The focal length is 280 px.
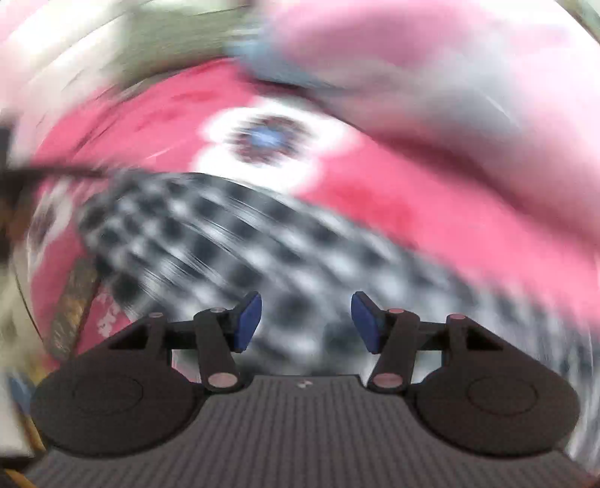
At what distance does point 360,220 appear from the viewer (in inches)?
13.96

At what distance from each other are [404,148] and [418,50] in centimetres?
16.1

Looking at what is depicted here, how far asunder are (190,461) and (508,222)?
45.3 centimetres

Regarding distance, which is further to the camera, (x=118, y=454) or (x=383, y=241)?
(x=383, y=241)

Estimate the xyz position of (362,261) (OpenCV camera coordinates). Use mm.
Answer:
(65, 2, 315)

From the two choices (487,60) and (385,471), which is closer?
(385,471)

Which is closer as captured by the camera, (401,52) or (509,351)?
(509,351)

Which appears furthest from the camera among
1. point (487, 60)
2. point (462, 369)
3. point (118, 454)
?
point (487, 60)

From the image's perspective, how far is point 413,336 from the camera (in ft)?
0.271

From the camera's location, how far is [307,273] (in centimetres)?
30.9

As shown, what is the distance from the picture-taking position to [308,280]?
305mm

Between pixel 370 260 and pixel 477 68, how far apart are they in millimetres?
266

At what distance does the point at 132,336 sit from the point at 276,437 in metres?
0.064

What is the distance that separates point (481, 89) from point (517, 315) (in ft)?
0.898

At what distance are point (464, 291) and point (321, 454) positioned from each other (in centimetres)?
30.9

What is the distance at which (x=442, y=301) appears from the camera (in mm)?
283

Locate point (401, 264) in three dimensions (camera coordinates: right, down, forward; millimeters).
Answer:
(111, 6, 311)

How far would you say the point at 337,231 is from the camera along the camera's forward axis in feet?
1.105

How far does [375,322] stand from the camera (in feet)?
0.332

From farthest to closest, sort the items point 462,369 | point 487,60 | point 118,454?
point 487,60 → point 462,369 → point 118,454

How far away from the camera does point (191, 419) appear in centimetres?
4.7

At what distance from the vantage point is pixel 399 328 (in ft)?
0.289

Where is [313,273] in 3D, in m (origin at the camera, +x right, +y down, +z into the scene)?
(0.008, 0.016, 0.310)
